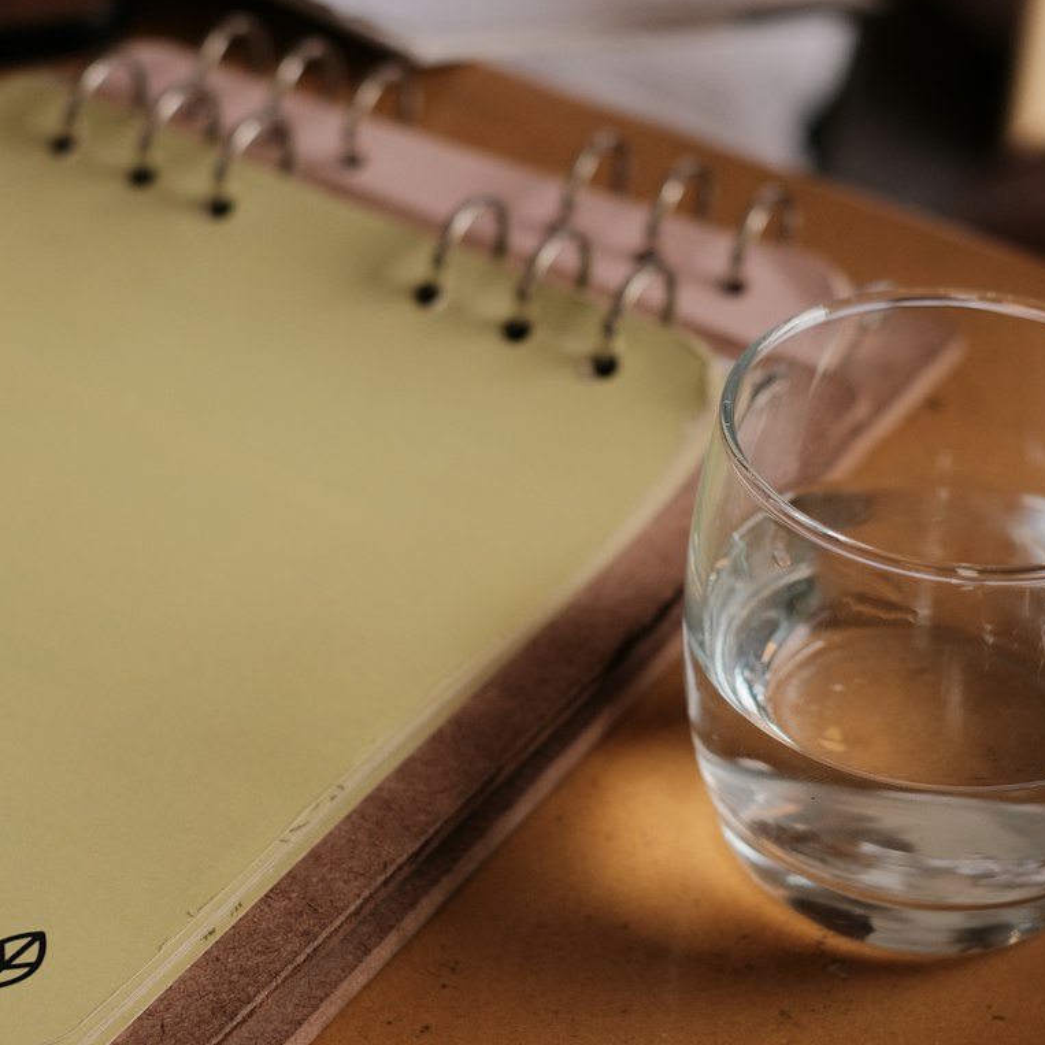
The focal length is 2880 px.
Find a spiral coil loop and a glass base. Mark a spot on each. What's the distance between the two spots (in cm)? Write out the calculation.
Spiral coil loop: at (626, 304), depth ≈ 51.7 cm
Glass base: at (911, 919), depth ≈ 40.4 cm
Gap across the image ≈ 10.1 cm
Depth gap = 51.7 − 40.4 = 11.3 cm
Distance = √(gap across the image² + depth gap²) = √(10.1² + 11.3²) = 15.2 cm
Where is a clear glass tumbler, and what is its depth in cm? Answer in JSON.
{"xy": [945, 611], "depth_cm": 40.7}
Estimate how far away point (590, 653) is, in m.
0.445
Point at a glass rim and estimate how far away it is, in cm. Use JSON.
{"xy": [981, 307], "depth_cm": 44.9}
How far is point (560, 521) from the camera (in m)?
0.465
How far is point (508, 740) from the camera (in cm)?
42.5
